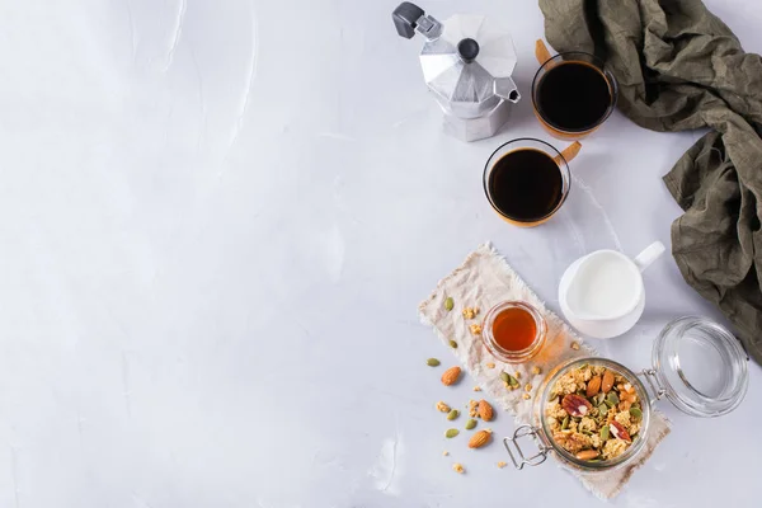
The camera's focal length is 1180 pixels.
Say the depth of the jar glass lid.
That's 1.115 m.
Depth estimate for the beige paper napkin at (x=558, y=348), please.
Around 1.133 m.
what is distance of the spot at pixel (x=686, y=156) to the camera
Close to 1.116 m.
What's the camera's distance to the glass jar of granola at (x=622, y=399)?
It's about 1.085 m away.
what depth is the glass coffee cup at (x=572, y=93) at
1.113 m or so.
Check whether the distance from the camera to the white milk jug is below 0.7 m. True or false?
false
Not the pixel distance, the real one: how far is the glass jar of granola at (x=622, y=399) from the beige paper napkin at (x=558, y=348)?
Just about 0.083 m.
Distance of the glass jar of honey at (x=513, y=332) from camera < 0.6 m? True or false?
false
